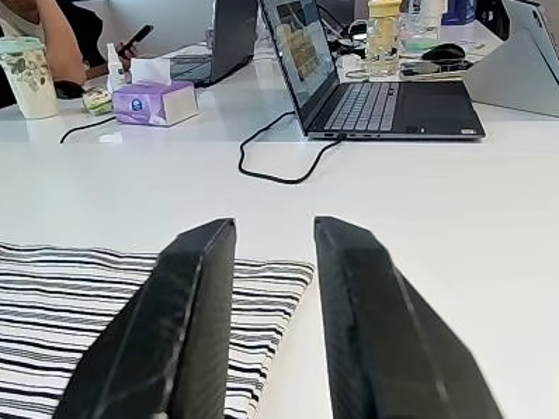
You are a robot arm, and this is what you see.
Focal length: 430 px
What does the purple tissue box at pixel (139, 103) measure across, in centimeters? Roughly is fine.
7 cm
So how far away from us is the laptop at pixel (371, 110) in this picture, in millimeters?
703 mm
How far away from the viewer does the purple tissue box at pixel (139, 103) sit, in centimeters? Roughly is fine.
75 cm
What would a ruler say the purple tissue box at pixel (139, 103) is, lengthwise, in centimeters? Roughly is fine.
14 cm
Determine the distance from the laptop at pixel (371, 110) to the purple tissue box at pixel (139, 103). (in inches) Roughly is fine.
16 in
